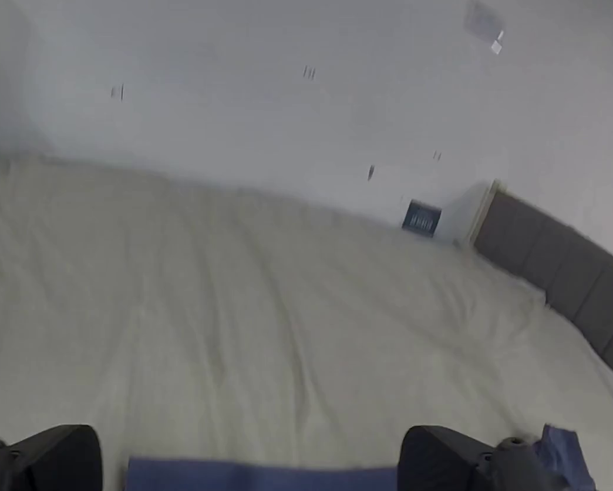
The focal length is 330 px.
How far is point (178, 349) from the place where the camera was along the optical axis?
37.7 centimetres

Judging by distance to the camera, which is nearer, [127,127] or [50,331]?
[50,331]

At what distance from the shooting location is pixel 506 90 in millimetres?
1278

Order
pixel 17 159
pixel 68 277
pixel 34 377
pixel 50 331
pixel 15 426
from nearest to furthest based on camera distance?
pixel 15 426, pixel 34 377, pixel 50 331, pixel 68 277, pixel 17 159

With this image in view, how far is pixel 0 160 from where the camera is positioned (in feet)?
2.435

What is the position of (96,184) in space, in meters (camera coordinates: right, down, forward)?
(-0.569, -0.179, 0.787)

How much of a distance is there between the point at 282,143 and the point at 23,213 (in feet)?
2.883

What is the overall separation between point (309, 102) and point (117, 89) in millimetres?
683

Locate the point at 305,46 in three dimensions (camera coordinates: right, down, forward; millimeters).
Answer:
(20, -700, 1058)

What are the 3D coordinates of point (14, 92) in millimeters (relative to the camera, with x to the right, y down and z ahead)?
(-1052, -619, 842)

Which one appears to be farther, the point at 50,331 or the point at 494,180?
the point at 494,180

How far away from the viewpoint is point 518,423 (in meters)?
0.455

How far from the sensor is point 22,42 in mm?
773

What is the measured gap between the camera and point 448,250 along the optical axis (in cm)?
126.8

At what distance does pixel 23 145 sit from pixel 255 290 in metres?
1.149

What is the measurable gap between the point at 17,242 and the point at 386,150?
48.54 inches

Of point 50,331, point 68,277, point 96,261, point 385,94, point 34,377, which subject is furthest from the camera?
point 385,94

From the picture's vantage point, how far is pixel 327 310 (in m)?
0.581

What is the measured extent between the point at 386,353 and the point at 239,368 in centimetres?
25.6

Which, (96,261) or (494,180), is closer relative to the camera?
(96,261)

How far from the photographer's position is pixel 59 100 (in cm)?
91.5

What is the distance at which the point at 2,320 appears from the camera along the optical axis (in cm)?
28.9

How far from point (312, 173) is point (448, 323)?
2.532ft
